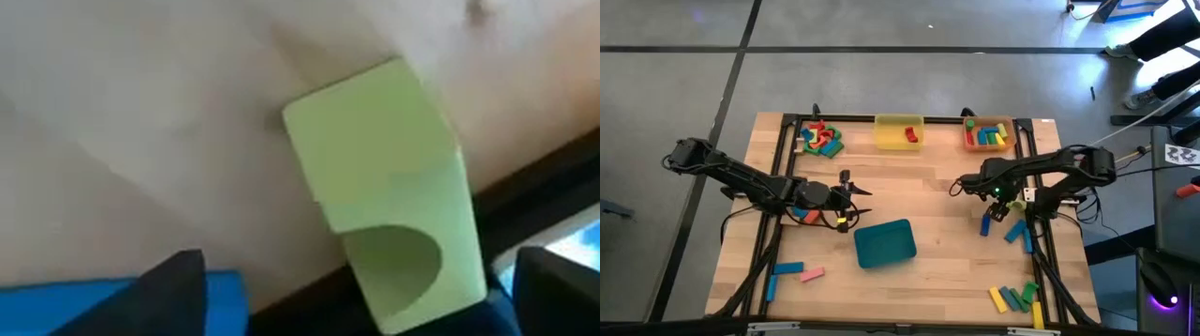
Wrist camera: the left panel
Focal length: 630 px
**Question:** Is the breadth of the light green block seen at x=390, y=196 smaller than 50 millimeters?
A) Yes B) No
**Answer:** A

